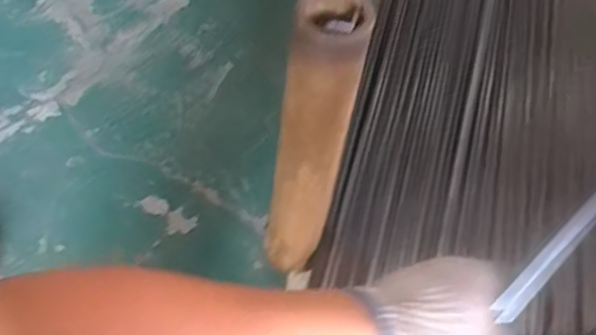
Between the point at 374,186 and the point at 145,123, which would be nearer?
the point at 374,186

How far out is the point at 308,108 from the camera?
753 millimetres

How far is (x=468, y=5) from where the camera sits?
140.3cm

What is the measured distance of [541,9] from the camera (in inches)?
56.00

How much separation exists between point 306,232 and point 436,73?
1.583ft

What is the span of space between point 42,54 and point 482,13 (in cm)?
143.5

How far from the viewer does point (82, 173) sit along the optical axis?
1.873 m

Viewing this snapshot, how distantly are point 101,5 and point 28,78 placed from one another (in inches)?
16.40

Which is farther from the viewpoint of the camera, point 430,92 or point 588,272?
point 430,92

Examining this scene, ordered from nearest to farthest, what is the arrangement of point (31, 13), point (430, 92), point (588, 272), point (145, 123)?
point (588, 272) → point (430, 92) → point (145, 123) → point (31, 13)

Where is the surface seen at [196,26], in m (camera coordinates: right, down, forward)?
(-0.360, -0.499, 2.226)

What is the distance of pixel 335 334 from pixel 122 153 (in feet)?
5.298

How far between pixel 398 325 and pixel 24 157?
1.738 m

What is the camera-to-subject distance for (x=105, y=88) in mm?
2060

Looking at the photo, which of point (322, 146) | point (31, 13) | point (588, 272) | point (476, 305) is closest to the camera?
point (476, 305)

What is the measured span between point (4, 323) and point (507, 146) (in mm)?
1033

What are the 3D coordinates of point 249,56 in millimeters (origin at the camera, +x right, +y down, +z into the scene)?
(-166, -379, 2159)

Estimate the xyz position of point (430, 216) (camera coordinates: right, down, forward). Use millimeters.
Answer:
(229, 85, 1109)

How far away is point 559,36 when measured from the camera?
138.8 centimetres

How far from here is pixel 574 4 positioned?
1452 mm

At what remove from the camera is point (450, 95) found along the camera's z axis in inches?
49.14

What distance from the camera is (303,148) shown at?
808 mm

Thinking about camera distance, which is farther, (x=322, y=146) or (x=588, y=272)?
(x=588, y=272)
